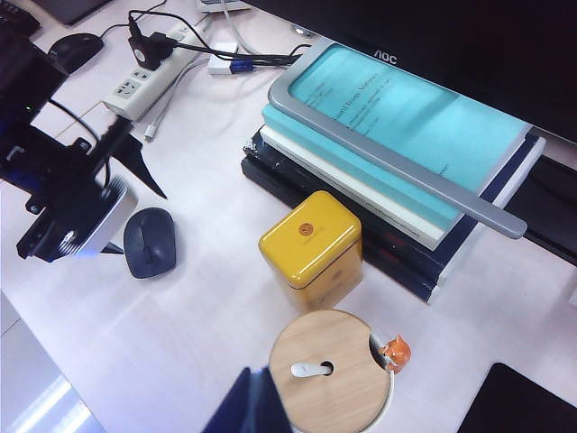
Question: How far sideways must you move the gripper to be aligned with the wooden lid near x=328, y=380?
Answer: Right by 3.5 centimetres

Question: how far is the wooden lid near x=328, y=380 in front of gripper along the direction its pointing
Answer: 16.1 centimetres

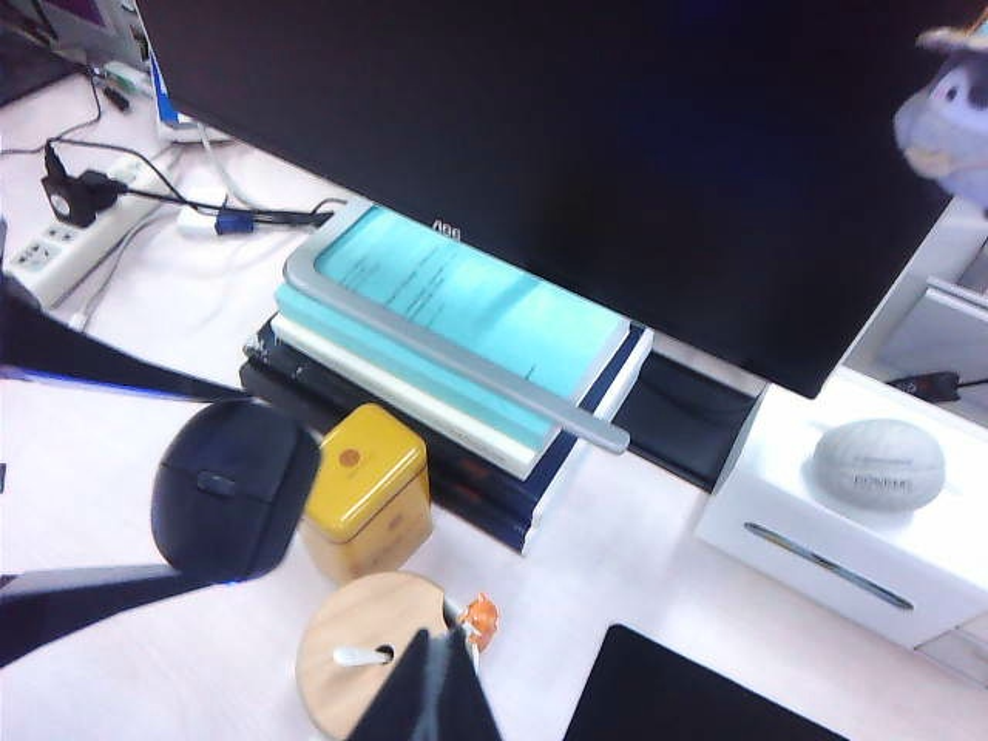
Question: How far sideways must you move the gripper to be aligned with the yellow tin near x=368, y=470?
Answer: Left by 8.1 centimetres

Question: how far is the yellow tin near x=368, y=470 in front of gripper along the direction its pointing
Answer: 27.8 centimetres

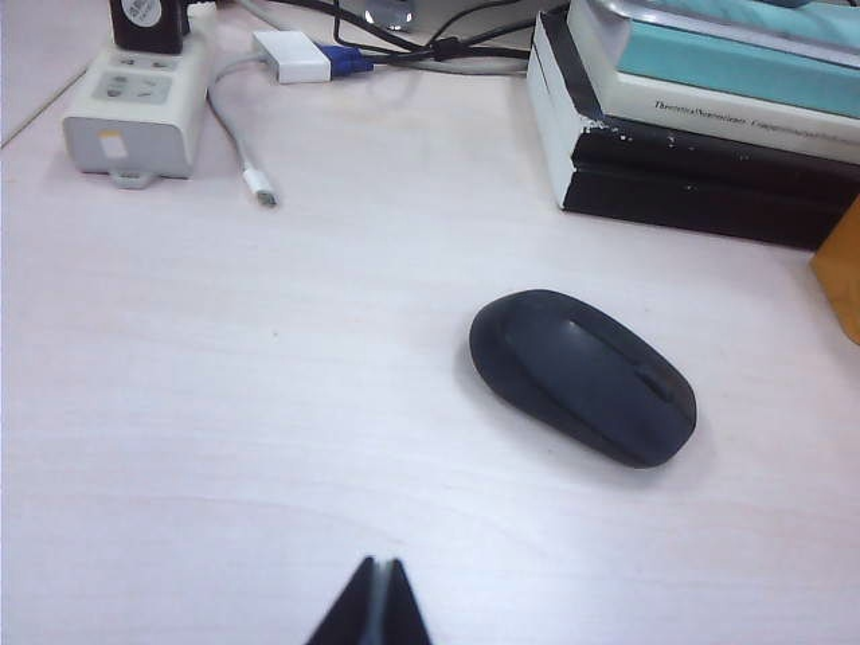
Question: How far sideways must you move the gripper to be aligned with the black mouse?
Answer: Right by 6.1 centimetres

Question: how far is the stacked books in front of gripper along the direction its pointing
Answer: 31.1 centimetres

